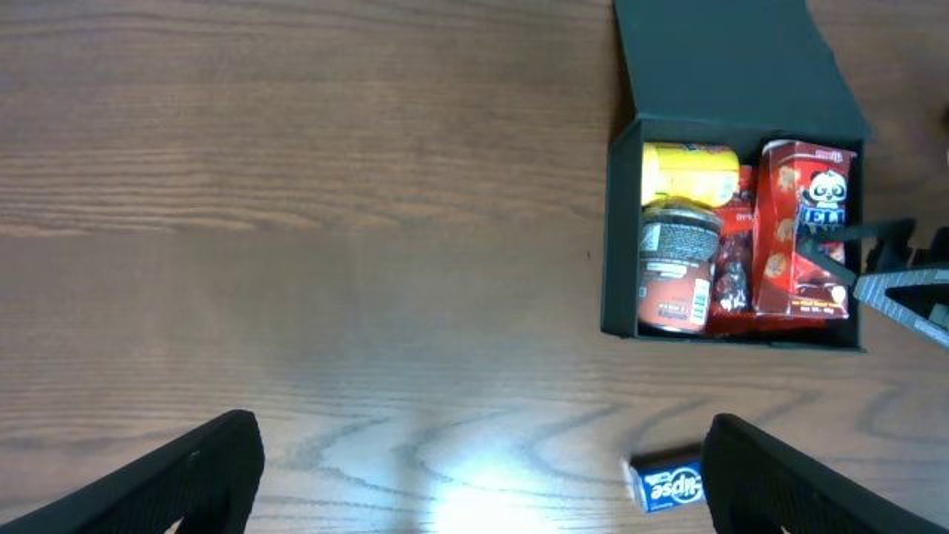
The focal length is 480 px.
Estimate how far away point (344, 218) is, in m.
0.461
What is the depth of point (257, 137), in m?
0.463
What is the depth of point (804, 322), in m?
0.426
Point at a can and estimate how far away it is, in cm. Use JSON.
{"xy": [679, 224], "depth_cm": 40.3}
